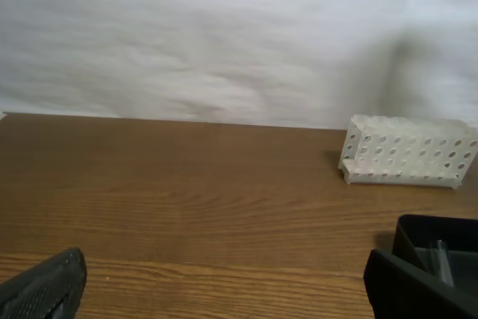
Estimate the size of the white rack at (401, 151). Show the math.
True size ≈ 19.1 cm
Edges: (343, 148), (474, 155)
Apparent size = √((474 - 343)² + (155 - 148)²) = 131 px
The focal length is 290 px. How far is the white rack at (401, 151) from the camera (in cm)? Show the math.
Depth = focal length × true size / apparent size = 290 × 19.1 / 131 = 42.3 cm
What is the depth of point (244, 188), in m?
0.436
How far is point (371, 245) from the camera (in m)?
0.343
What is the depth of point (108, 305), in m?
0.266
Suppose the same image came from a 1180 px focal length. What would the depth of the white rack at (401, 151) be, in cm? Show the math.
Depth = focal length × true size / apparent size = 1180 × 19.1 / 131 = 172.0 cm
